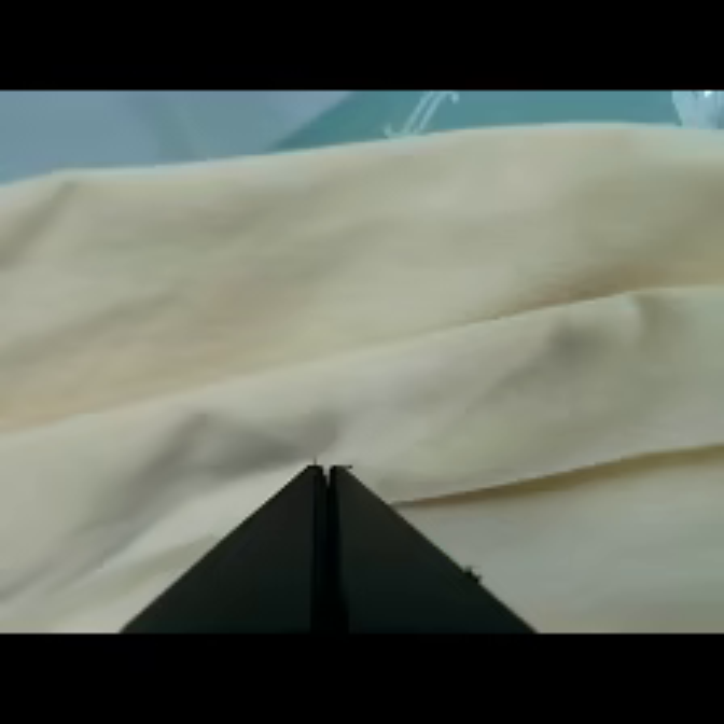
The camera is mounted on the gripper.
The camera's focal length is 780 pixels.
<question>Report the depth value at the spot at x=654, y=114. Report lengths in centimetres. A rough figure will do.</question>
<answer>approx. 31 centimetres</answer>
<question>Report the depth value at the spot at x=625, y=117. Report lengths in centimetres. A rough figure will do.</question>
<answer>approx. 30 centimetres</answer>
